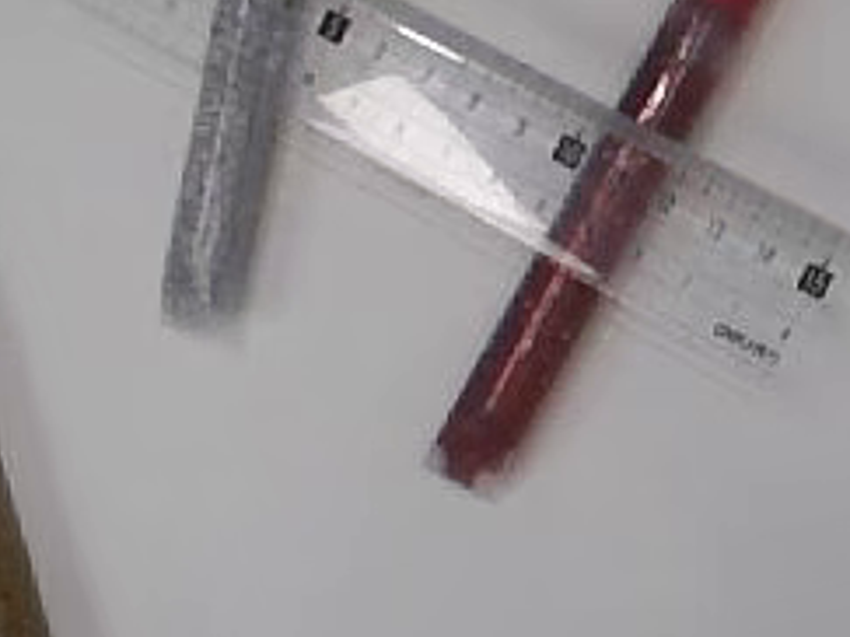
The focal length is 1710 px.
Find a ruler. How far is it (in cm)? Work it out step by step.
Location: (729, 274)
Opposite edges: (414, 189), (489, 47)
Apparent size = √((489 - 414)² + (189 - 47)²) = 161 px
Real size ≈ 2.9 cm
Distance = focal length × real size / apparent size = 1710 × 2.9 / 161 = 30.8 cm
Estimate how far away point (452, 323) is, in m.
0.326
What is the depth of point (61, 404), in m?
0.338
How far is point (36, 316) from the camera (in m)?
0.339
